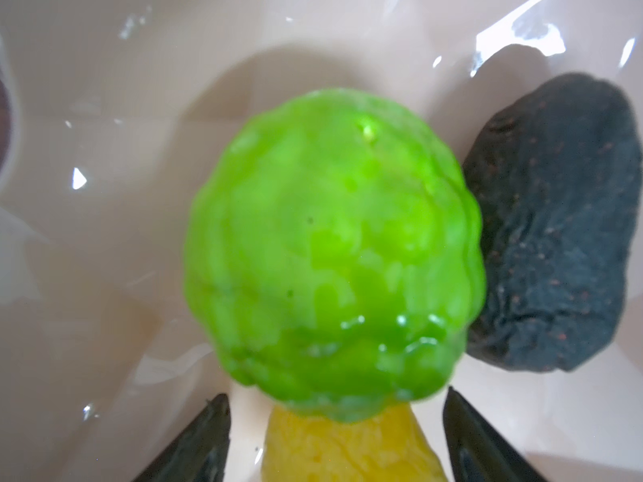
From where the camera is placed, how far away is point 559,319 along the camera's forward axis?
0.245ft

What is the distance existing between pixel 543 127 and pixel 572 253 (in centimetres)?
3.5

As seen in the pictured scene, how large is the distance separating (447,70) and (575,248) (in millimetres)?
65

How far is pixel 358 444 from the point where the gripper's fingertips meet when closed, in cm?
2.2

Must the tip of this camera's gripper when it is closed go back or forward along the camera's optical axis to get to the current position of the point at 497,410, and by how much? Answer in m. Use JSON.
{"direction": "forward", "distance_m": 0.035}

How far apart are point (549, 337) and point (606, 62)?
0.293ft

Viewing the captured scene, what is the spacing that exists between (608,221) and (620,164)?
0.57 inches

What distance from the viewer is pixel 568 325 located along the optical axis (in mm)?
75

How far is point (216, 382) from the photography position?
123 mm

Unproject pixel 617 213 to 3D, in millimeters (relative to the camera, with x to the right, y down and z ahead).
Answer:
(84, -7, 71)

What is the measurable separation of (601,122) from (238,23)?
0.101m

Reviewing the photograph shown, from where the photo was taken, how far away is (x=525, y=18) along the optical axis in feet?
0.282

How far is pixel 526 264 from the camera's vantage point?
7.4 centimetres

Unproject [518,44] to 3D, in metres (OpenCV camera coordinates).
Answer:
(0.067, -0.062, 0.089)

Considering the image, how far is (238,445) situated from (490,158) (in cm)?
14.3

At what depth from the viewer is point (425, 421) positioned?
116mm

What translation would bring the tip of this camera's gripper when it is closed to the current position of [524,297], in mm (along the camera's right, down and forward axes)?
(54, -38, -17)

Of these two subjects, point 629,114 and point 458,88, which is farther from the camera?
point 458,88

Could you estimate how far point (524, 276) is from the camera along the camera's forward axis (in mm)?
75

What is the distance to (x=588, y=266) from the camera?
72mm

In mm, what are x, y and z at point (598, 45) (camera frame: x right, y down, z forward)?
(93, -61, 87)

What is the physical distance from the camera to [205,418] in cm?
8.0
